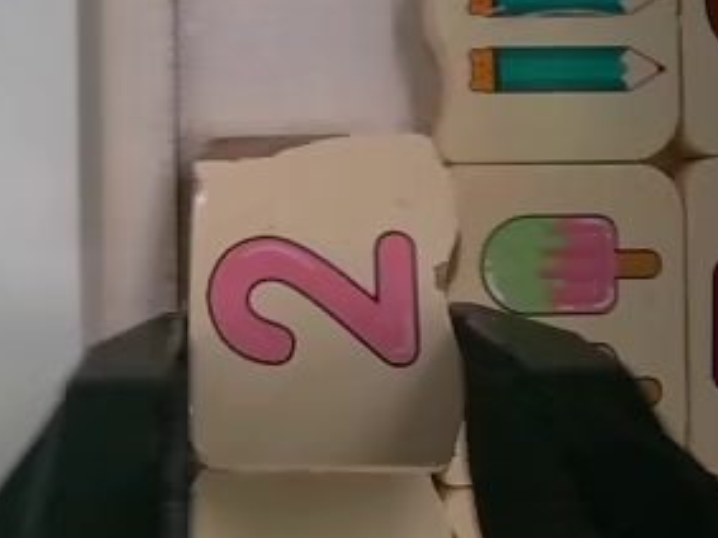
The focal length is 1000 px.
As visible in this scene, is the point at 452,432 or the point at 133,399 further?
the point at 452,432

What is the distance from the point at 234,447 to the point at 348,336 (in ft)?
0.050

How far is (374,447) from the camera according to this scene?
9.7 centimetres

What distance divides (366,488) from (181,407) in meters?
0.031

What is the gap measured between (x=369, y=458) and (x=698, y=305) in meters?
0.044

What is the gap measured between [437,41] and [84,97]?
3.9cm

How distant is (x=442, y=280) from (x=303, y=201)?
1.6 centimetres

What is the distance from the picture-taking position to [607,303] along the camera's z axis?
115 mm

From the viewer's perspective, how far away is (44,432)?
0.245 ft

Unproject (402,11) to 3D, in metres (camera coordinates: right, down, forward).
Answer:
(0.005, -0.029, 0.112)

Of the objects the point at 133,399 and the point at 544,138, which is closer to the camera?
the point at 133,399

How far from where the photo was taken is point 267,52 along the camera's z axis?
11.0cm

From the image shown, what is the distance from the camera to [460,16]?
0.365 ft

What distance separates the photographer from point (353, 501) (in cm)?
10.9

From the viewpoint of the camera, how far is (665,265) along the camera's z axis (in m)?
0.116

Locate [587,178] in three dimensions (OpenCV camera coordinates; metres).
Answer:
(0.025, -0.010, 0.114)

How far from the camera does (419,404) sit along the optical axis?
0.321 ft

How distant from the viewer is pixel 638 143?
0.115 metres

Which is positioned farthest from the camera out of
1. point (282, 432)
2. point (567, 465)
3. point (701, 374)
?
point (701, 374)

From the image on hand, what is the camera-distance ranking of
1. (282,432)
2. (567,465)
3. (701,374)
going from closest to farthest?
(567,465)
(282,432)
(701,374)

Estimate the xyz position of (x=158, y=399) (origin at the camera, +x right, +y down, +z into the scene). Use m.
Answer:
(-0.016, 0.010, 0.077)
